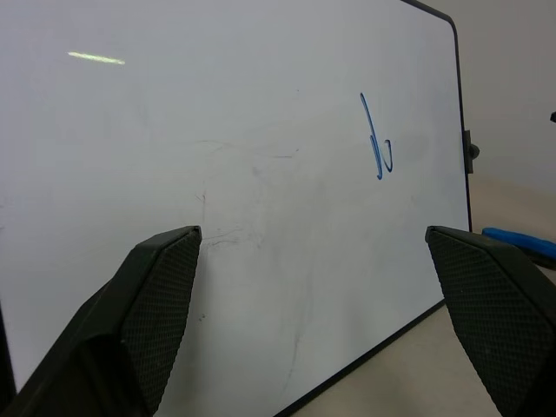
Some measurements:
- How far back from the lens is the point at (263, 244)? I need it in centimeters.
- 14.1cm.
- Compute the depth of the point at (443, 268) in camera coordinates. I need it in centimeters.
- 9.4cm.
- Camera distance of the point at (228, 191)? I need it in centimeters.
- 13.0cm.
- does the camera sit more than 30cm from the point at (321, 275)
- No.
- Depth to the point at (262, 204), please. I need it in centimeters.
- 14.1cm.
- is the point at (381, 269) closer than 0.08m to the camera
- No.
